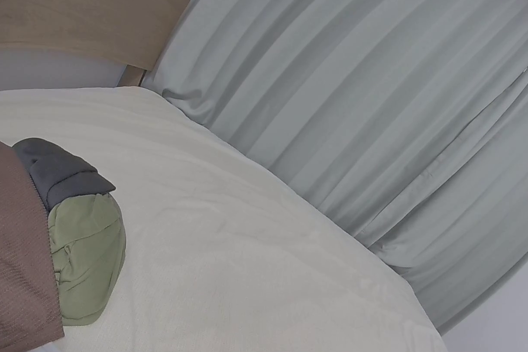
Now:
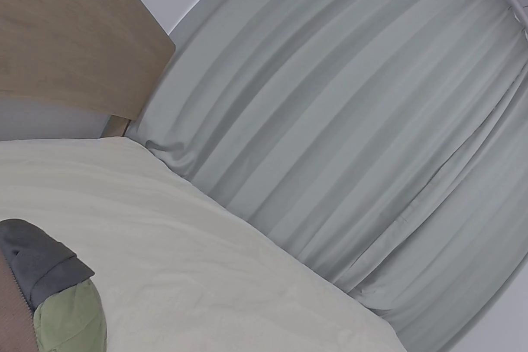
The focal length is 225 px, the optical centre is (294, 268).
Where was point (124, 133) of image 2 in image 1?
[140, 83]
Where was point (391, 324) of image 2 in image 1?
[411, 284]
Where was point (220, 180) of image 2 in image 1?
[240, 128]
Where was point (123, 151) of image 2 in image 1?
[140, 97]
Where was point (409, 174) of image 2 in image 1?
[436, 127]
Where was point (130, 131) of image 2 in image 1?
[146, 81]
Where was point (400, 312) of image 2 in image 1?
[420, 271]
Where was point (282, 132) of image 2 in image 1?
[304, 77]
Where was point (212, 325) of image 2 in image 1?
[235, 250]
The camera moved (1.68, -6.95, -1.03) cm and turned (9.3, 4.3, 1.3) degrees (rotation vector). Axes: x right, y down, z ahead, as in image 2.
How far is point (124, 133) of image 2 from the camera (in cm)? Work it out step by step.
Same point in image 1: (140, 83)
Lens distortion: too large to triangulate
Depth by eye ≈ 76.8 cm
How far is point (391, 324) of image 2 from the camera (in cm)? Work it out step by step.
Same point in image 1: (411, 284)
Lens distortion: too large to triangulate
Depth by eye ≈ 154.6 cm
